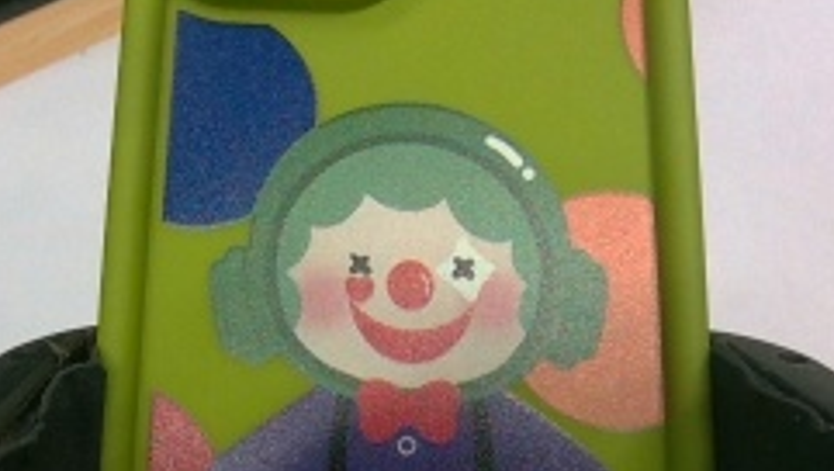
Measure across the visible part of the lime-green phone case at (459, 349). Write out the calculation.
True span ≈ 6.6 cm
Edge pixels: (102, 349), (704, 349)
Span in the image = 704 − 102 = 602 px
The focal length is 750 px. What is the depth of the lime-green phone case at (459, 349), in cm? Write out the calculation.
Distance from the camera = focal length × true span / span in the image = 750 × 6.6 / 602 = 8.2 cm
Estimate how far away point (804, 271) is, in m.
0.24
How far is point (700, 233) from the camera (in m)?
0.09
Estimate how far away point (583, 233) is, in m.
0.09
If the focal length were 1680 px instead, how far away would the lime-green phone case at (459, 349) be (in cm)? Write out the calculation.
Distance from the camera = focal length × true span / span in the image = 1680 × 6.6 / 602 = 18.4 cm
